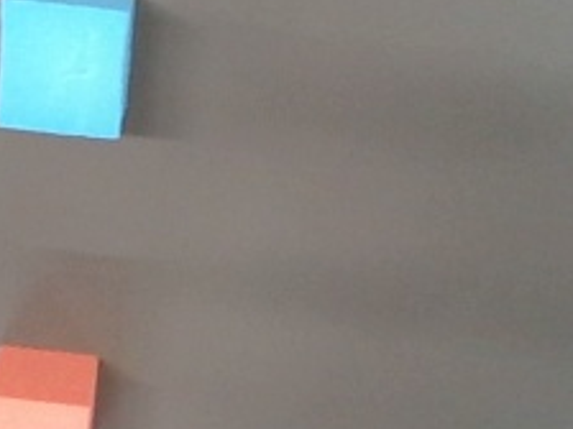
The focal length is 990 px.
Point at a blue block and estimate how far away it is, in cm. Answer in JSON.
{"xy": [67, 34], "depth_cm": 45.3}
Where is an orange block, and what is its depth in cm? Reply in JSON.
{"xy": [39, 397], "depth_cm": 54.5}
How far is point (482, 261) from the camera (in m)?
0.57
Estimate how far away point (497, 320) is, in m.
0.58
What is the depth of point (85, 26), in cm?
45.2
